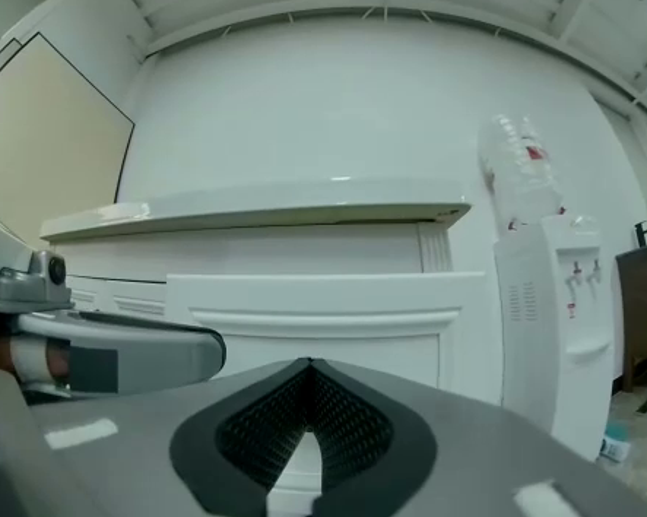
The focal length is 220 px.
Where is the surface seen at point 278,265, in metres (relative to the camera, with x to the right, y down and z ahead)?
(-0.071, 0.010, 0.340)

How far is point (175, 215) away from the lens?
1.043 ft

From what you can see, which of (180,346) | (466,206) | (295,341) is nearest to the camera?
(180,346)

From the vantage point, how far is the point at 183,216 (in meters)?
0.320

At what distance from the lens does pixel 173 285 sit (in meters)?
0.167

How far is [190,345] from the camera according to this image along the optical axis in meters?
0.094

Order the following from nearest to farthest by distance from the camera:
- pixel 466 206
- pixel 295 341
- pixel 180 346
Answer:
pixel 180 346 < pixel 295 341 < pixel 466 206

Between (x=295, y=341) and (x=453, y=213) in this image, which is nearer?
(x=295, y=341)

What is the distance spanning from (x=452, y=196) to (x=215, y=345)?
327 mm

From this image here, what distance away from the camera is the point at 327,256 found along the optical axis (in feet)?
1.109

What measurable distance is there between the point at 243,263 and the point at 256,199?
0.347 feet

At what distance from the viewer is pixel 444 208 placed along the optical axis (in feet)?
0.959

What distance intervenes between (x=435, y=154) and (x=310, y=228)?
2.409ft

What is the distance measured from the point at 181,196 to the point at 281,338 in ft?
1.023

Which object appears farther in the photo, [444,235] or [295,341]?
[444,235]

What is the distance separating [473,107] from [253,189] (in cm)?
118.1

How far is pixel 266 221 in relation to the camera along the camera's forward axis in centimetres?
34.0

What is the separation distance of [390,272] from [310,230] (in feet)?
0.465

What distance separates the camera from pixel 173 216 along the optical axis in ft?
1.047

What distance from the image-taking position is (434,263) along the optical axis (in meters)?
0.324

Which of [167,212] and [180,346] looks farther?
[167,212]

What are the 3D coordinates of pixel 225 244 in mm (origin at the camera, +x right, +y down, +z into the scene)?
(-165, -23, 353)

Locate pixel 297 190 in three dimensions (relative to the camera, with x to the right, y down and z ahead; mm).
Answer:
(-38, -98, 308)
